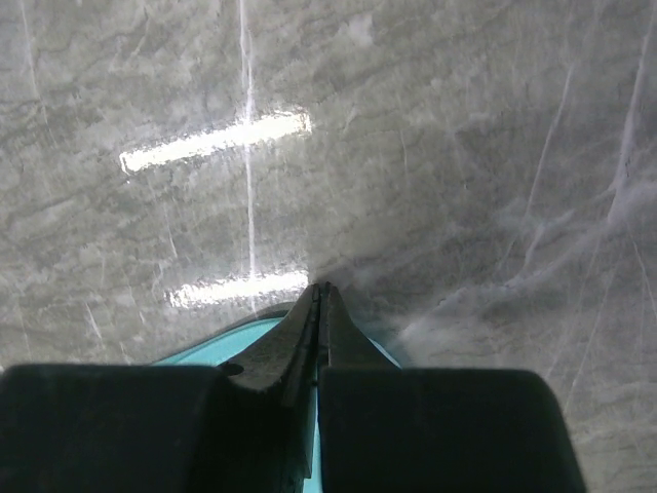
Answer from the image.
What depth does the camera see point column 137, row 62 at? I'd estimate 13 centimetres.
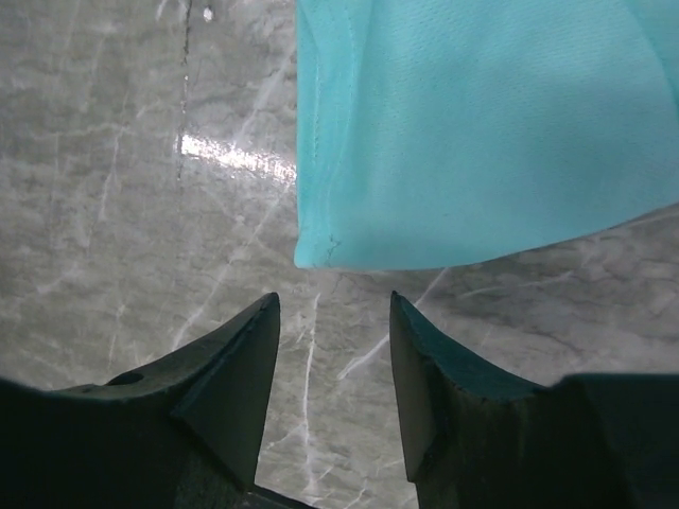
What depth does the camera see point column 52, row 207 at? I'd estimate 22 centimetres.
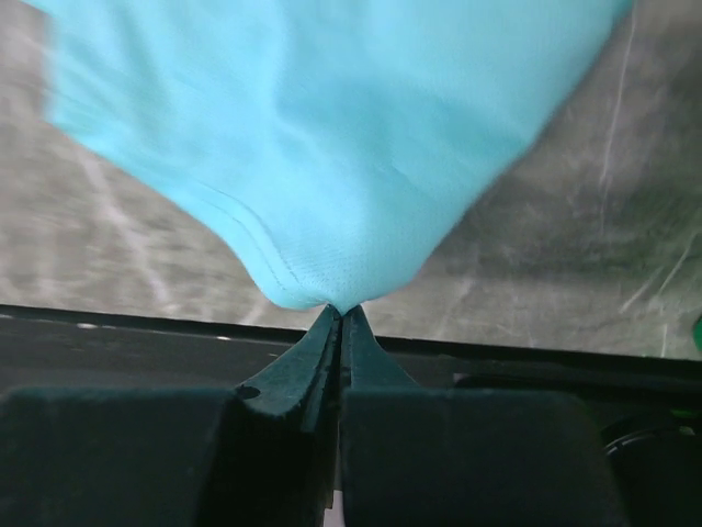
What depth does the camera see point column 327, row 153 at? I'd estimate 16 centimetres.
